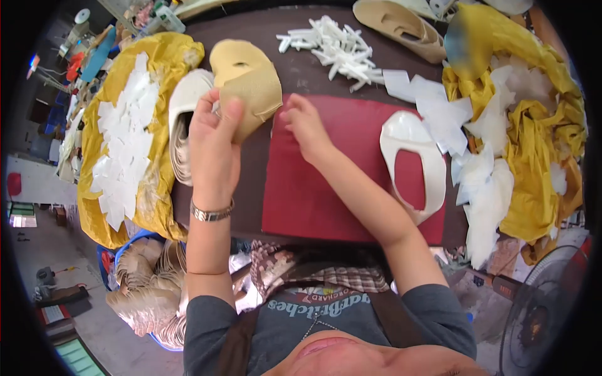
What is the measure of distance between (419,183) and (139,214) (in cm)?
69.3

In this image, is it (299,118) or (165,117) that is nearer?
(299,118)

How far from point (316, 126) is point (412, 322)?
30.4 centimetres

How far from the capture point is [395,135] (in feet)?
1.186

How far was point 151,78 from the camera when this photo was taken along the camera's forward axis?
1.237 feet

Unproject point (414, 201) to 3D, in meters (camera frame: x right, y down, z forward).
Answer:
(0.234, 0.033, 0.355)

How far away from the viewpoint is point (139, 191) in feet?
1.176

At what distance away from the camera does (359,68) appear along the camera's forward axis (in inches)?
13.88

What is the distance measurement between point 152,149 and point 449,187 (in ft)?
2.450

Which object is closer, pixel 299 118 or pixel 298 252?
pixel 299 118

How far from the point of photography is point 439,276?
20.1cm

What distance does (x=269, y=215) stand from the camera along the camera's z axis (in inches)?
15.12

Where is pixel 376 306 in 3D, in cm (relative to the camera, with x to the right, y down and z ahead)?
(10.1, 16.4, 21.1)

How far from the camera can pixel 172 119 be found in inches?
14.16

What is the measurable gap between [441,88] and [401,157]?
0.737 ft

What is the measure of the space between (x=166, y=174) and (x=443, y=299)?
58.7 centimetres

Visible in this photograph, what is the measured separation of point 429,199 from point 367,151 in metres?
0.171

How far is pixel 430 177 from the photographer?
344 mm

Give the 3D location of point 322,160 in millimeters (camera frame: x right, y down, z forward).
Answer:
(32, -38, 294)

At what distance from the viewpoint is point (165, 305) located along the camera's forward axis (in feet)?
1.194
